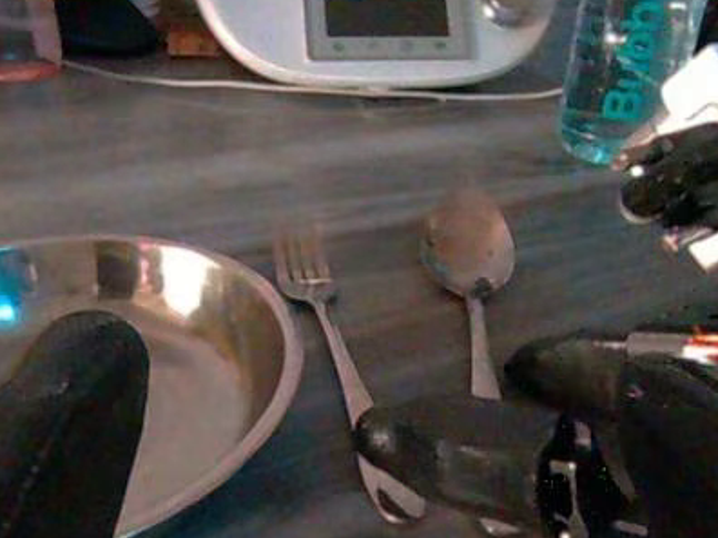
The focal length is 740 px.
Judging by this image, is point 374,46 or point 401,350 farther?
point 374,46

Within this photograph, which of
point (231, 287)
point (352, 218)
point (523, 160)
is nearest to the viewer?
point (231, 287)

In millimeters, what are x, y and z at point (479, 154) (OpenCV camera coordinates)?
(75, -71, 463)

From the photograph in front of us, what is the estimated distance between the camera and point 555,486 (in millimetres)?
147

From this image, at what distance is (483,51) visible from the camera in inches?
21.54

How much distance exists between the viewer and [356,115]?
1.735 feet

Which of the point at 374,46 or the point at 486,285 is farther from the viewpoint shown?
the point at 374,46

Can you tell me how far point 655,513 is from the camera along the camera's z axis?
3.56 inches

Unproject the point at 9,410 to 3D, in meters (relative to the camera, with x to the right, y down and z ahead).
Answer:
(-0.035, 0.014, 0.071)

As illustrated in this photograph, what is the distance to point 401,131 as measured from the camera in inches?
19.73

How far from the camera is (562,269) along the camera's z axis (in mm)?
337

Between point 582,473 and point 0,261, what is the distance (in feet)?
0.705

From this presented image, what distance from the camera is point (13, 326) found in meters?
0.259

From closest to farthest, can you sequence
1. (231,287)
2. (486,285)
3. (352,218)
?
(231,287) → (486,285) → (352,218)

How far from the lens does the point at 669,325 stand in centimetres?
19.8

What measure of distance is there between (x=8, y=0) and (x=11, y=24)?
0.017 meters

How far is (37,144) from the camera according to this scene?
0.457 m

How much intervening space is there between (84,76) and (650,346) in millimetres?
519

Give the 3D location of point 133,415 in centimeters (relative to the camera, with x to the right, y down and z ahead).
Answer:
(-2.9, 1.9, 9.2)

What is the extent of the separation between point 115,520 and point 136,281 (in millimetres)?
194

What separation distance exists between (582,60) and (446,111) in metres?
0.122

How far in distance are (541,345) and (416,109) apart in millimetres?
324

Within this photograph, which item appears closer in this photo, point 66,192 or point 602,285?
point 602,285
